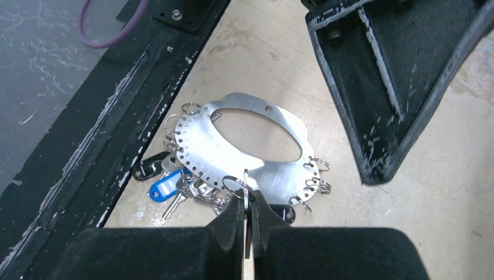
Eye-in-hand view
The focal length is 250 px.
Q: In the real world, how long is the blue tag at pixel [163, 189]?
A: 3.4 cm
B: 7.0 cm
A: A
Q: How far does the blue tag at pixel [163, 189] lie from the point of view of this shot?
A: 27.5 cm
B: 56.2 cm
A: A
